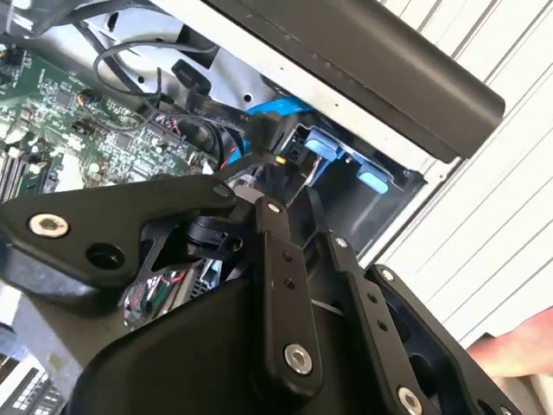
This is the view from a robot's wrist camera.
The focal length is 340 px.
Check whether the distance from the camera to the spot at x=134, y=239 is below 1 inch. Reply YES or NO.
NO
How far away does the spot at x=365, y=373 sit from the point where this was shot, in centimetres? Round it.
The spot at x=365, y=373 sits 7 centimetres from the camera.
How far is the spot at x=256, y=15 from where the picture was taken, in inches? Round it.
The spot at x=256, y=15 has a depth from the camera of 5 inches.
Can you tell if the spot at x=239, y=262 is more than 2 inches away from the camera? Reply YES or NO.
YES
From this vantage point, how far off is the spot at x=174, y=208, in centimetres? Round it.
In camera coordinates, the spot at x=174, y=208 has a depth of 9 centimetres.
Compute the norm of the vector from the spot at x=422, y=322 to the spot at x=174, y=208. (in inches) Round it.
The spot at x=422, y=322 and the spot at x=174, y=208 sit about 3 inches from each other.
